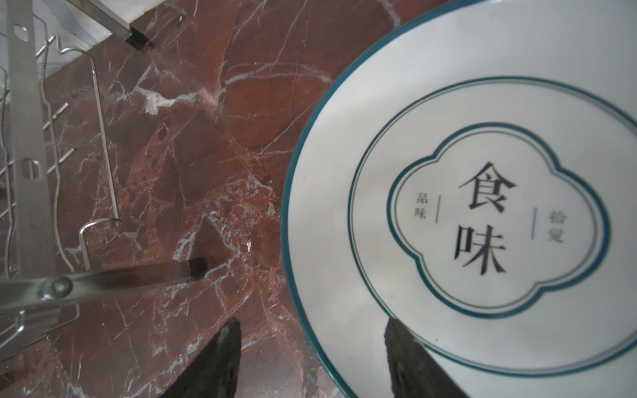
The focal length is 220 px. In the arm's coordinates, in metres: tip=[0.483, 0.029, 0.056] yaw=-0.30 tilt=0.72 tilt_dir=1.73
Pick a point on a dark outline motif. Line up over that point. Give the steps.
Dark outline motif: at (483, 206)
Going straight down, the gripper lands at: (324, 311)
Offset right in the image ≈ 0.079 m
Offset up in the image ≈ 0.050 m
Image right, in the arm's axes = (cos(yaw), sin(yaw)) = (cos(-0.30), sin(-0.30)) = (0.955, -0.296)
Image up, in the arm's axes = (-sin(yaw), cos(yaw)) = (0.296, 0.955)
Move = offset right * image right + offset up * image up = 0.079 * (0.955, -0.296) + 0.050 * (0.296, 0.955) = (0.090, 0.024) m
Goal = tip + move = (0.483, 0.029) + (0.090, 0.024) = (0.573, 0.053) m
Distance to move = sqrt(0.090^2 + 0.024^2) = 0.093 m
Lined up to begin with (within 0.02 m)? 0.093 >= 0.02, so no
